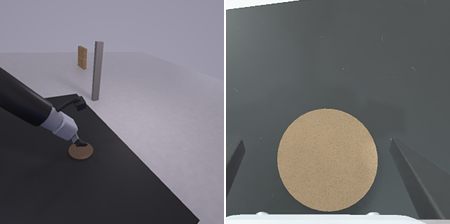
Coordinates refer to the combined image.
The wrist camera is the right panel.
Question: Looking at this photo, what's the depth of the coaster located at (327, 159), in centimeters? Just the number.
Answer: 16.5

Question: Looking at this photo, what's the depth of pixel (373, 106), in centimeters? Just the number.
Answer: 18.6

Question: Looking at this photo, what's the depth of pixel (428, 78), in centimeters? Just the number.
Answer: 19.8

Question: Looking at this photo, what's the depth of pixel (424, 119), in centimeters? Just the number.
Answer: 18.7

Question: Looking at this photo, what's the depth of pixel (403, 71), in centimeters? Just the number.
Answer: 19.8

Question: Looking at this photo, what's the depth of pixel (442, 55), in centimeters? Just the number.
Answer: 20.6

